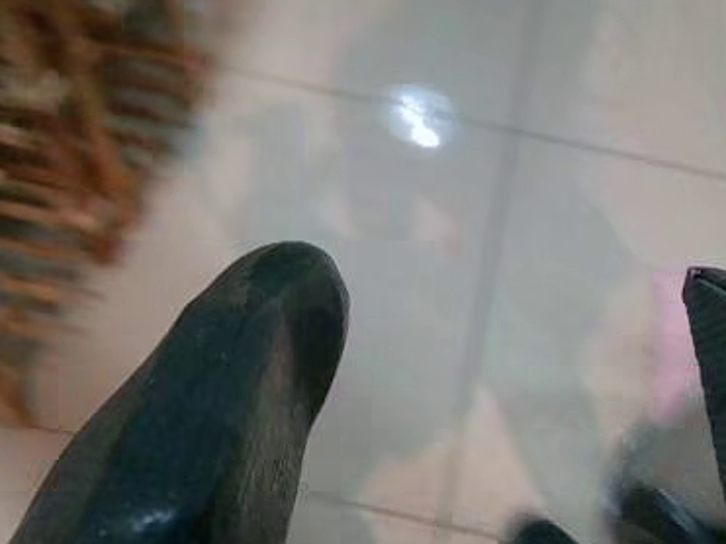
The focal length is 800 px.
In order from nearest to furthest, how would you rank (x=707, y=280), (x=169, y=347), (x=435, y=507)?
(x=169, y=347), (x=707, y=280), (x=435, y=507)

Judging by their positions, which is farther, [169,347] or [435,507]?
[435,507]

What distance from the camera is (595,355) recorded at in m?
0.827

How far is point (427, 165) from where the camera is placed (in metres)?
0.922

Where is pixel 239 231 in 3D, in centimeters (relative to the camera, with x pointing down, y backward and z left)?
(-4.4, -86.9, 13.1)

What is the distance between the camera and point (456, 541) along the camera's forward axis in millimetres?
752

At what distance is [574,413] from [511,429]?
0.066 metres

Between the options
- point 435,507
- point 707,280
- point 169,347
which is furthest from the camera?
point 435,507

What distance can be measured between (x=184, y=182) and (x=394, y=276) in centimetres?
25.2

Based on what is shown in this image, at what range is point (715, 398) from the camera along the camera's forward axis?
0.093m

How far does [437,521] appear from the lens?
2.498 ft

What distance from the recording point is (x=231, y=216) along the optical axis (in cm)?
87.6

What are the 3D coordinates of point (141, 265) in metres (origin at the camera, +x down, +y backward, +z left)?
(-0.008, -0.852, 0.227)

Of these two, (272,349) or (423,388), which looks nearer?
(272,349)

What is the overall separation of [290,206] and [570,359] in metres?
0.343

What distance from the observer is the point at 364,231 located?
0.877 metres

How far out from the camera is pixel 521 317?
0.846m

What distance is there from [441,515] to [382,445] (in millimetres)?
86

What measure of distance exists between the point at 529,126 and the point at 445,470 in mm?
427

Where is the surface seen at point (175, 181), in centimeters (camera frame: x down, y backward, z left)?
(-10.0, -89.1, 20.4)

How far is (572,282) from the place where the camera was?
34.04 inches

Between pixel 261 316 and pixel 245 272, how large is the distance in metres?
0.011

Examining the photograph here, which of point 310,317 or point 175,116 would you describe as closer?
point 310,317
